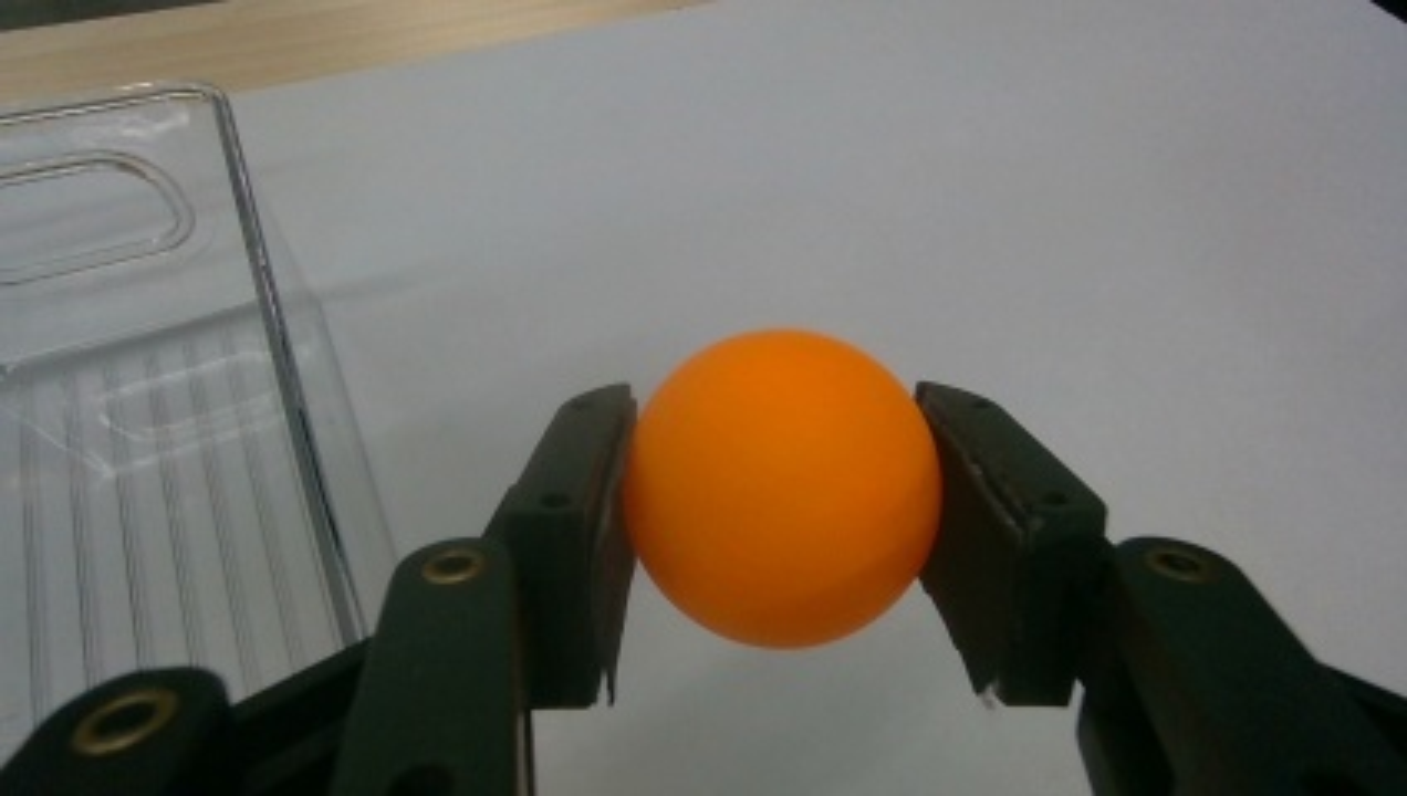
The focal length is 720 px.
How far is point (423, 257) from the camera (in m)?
0.244
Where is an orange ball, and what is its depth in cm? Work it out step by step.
Location: (784, 479)
Opposite edges: (625, 489), (940, 489)
Size in pixels = 940 - 625 = 315 px
Physical size ≈ 3.4 cm
Distance = focal length * physical size / size in pixels = 720 * 3.4 / 315 = 7.8 cm
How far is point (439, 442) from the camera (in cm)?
20.9
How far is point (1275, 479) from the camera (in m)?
0.235
